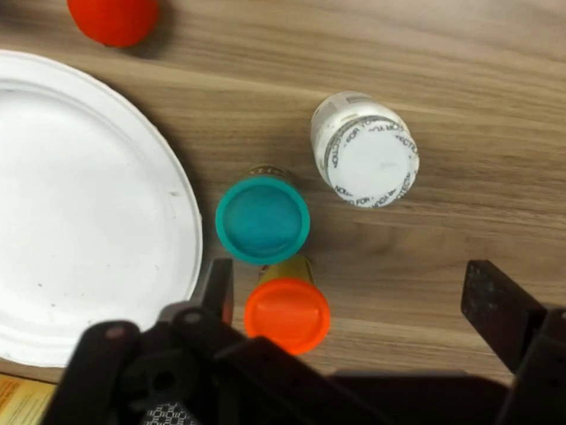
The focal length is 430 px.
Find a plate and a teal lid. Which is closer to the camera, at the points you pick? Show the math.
Plate: pixel (45, 217), depth ≈ 29.3 cm
Teal lid: pixel (262, 220), depth ≈ 23.3 cm
Compare the depths: 23.3 < 29.3
Closer to the camera: teal lid
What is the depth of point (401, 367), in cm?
33.2
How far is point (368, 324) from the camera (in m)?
0.319
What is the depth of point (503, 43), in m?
0.243
